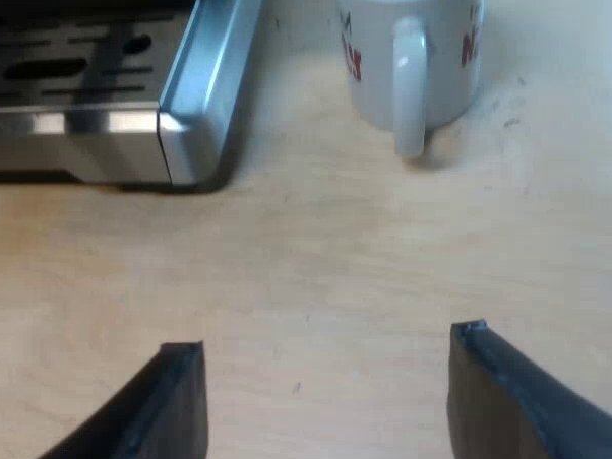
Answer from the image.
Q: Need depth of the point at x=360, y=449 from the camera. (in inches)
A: 11 inches
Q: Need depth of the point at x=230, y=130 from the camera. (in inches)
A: 16 inches
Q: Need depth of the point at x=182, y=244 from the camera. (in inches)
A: 14 inches
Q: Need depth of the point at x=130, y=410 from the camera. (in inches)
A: 4 inches
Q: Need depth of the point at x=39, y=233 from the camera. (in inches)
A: 15 inches
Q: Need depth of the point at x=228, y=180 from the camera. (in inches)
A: 15 inches
